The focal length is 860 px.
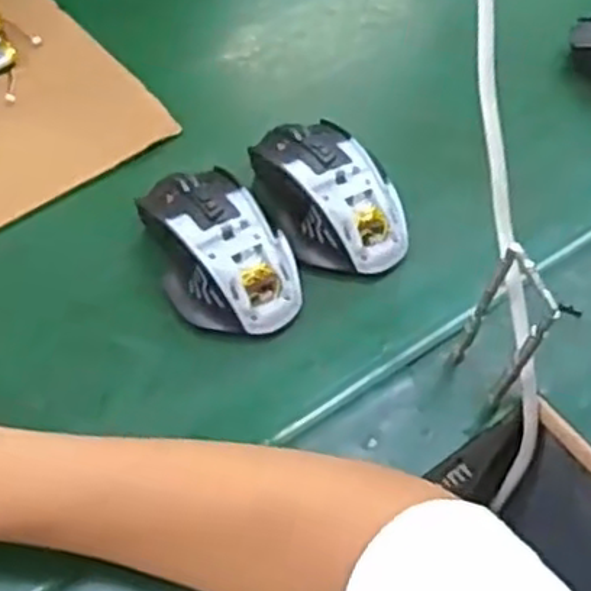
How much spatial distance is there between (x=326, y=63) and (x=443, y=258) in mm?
197

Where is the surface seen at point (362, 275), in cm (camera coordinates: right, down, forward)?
(3.8, -1.2, 50.2)

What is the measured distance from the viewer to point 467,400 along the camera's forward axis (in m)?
0.46

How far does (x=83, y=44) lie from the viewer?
1.947 ft

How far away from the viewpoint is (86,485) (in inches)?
14.86

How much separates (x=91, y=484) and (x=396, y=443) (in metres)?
0.15

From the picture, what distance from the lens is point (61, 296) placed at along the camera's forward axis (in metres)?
0.48

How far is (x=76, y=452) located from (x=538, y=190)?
1.084 feet

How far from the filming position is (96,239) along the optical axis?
501 millimetres

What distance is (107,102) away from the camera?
562 millimetres

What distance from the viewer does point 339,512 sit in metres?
0.37

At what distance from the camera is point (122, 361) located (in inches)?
18.16

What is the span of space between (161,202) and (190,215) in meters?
0.03

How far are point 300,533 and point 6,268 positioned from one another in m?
0.23

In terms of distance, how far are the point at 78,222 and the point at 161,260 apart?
0.193 feet

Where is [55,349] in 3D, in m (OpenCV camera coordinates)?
(-0.130, 0.029, 0.460)

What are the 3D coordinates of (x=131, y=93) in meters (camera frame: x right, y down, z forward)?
(-0.111, -0.136, 0.568)

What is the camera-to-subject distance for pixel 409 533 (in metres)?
0.35
